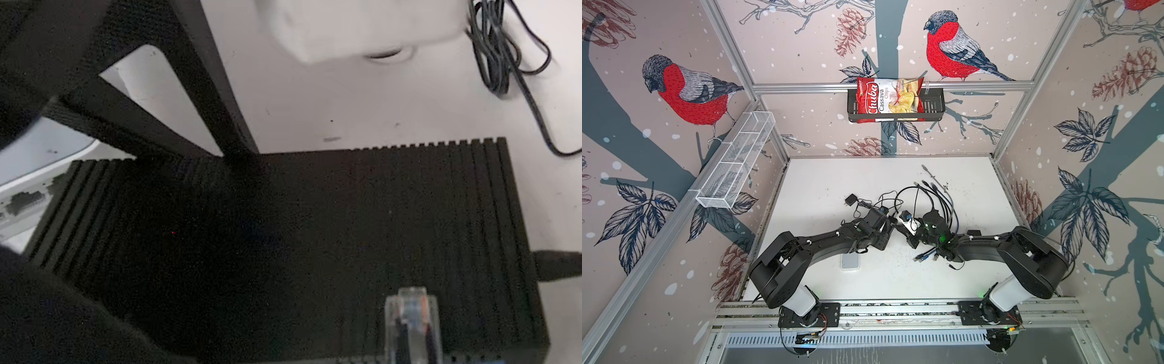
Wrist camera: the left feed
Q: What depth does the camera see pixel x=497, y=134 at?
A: About 0.208 m from the camera.
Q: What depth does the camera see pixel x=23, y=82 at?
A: About 0.087 m from the camera.
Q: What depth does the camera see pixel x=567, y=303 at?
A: About 0.158 m from the camera.
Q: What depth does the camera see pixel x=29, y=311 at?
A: About 0.078 m from the camera.
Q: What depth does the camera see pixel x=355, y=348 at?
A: About 0.108 m from the camera.
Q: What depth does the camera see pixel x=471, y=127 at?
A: About 0.213 m from the camera.
